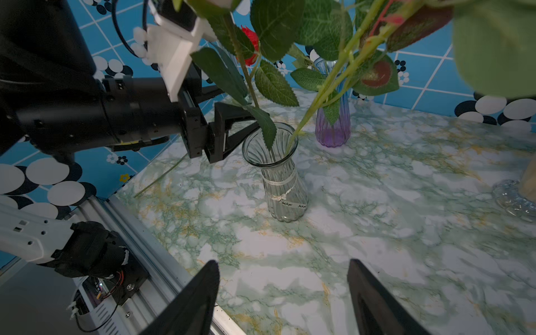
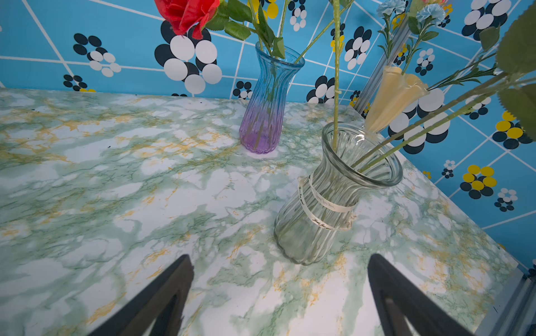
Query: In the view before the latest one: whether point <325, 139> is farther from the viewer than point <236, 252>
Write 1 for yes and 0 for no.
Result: 1
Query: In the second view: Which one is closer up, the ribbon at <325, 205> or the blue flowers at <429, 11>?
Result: The ribbon.
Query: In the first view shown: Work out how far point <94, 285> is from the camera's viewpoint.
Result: 433 millimetres.
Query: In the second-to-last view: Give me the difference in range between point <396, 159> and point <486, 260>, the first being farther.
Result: 168 millimetres.
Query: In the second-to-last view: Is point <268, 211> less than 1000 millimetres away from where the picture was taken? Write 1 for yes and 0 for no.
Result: 1
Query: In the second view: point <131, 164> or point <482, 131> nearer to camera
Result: Point <131, 164>.
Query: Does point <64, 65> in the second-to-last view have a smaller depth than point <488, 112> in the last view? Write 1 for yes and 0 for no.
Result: 1
